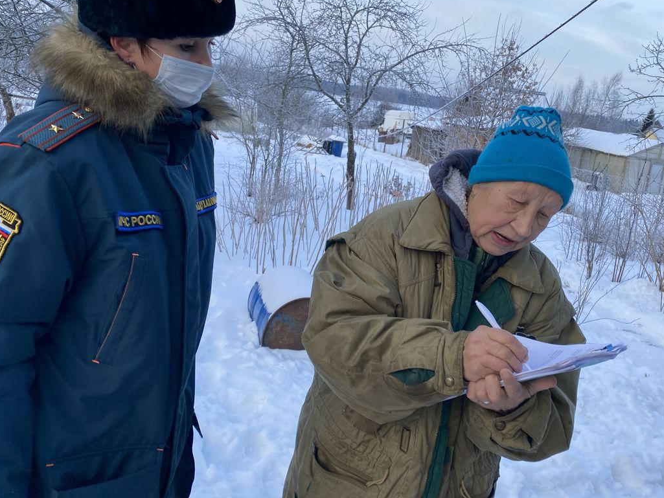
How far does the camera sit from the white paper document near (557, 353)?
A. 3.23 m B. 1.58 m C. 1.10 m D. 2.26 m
C
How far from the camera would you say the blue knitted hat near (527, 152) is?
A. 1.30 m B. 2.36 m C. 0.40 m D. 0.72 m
A
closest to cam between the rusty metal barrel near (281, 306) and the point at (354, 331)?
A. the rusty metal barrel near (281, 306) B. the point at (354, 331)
B
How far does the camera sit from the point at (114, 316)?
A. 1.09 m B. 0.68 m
A
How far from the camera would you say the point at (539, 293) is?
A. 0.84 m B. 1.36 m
B
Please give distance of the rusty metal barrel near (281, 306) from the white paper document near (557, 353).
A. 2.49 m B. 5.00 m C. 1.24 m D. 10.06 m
A
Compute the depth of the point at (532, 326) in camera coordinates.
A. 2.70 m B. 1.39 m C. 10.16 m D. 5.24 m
B
